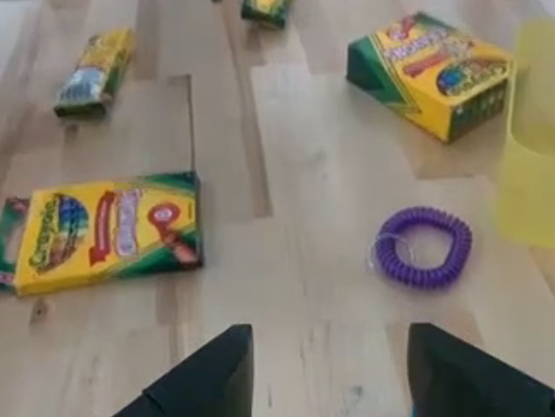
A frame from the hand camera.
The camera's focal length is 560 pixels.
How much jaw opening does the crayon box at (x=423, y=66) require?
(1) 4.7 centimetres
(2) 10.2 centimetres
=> (2)
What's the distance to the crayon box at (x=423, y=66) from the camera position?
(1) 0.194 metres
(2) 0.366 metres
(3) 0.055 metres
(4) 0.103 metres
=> (2)
